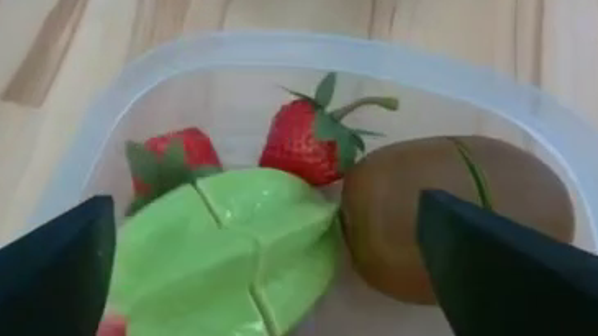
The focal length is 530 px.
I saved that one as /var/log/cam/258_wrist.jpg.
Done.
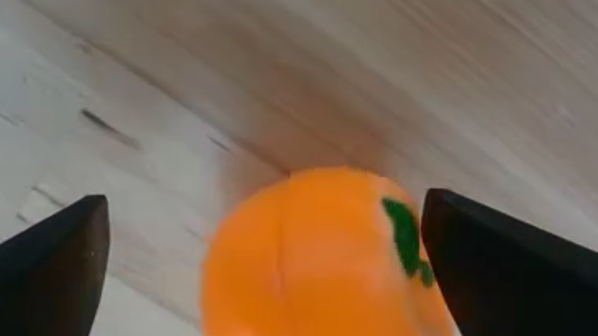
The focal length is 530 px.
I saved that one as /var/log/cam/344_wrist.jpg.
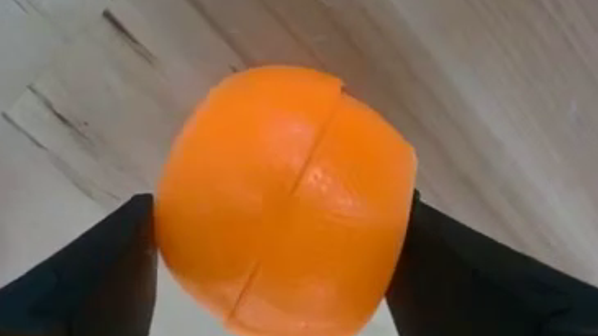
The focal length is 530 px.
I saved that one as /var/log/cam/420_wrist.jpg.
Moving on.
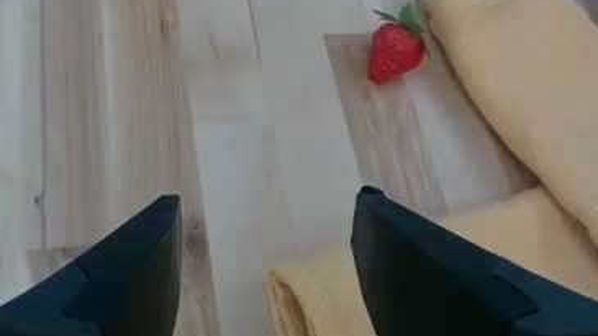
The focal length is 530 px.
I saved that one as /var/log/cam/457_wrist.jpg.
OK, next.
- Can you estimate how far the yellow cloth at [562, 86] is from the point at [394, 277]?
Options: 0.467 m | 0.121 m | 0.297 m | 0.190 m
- 0.297 m
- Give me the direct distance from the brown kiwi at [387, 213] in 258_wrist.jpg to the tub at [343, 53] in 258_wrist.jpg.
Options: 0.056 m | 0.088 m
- 0.056 m
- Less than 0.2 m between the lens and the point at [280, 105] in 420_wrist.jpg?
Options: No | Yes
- Yes
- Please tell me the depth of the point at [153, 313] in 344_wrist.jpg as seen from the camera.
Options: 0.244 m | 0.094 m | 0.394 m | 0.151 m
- 0.151 m
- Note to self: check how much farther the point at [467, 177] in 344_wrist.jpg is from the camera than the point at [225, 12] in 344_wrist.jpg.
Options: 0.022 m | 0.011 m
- 0.022 m
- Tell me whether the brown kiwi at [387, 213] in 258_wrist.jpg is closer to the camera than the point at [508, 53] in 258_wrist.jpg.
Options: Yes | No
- Yes
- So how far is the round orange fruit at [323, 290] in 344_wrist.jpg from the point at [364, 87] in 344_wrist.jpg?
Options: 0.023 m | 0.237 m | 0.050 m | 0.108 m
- 0.050 m
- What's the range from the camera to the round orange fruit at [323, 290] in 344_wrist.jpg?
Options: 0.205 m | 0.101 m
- 0.101 m
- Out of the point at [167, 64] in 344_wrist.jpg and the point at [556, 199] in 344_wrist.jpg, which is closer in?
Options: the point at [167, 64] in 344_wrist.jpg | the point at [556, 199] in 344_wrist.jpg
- the point at [167, 64] in 344_wrist.jpg
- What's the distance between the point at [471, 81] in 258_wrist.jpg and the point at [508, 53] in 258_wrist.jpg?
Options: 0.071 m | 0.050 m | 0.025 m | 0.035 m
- 0.071 m
